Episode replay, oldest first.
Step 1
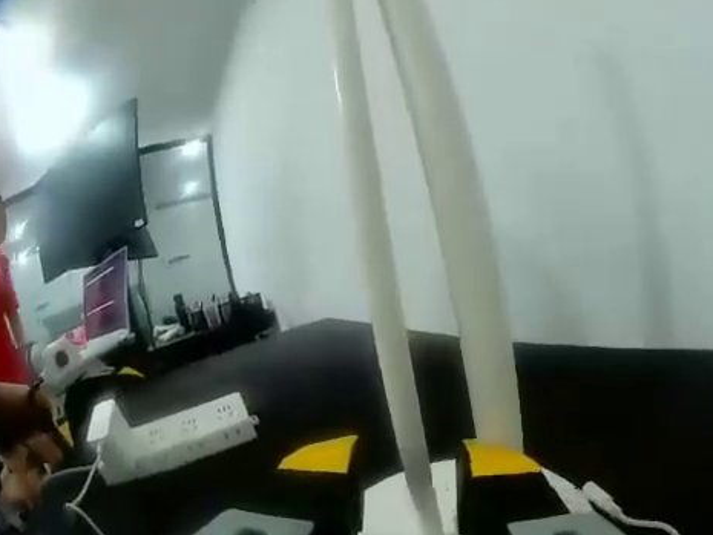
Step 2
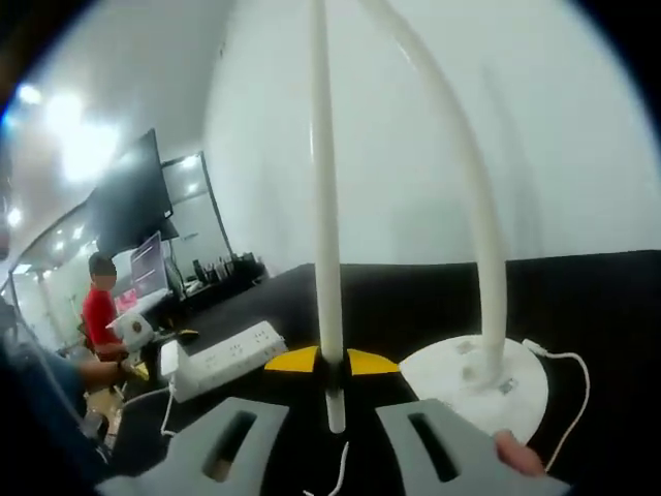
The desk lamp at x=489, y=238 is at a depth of 9.5 centimetres.
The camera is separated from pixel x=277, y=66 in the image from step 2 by 56.9 centimetres.
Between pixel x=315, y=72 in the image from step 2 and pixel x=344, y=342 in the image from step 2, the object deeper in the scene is pixel x=344, y=342 in the image from step 2.
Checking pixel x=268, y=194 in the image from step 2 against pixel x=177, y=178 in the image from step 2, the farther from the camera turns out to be pixel x=177, y=178 in the image from step 2.
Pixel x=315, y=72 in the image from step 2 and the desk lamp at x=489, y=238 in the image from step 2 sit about 12.1 centimetres from each other.
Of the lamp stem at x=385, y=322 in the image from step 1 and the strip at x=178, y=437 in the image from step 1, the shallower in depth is the lamp stem.
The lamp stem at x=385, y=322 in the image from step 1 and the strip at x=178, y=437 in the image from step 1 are 30.1 centimetres apart.
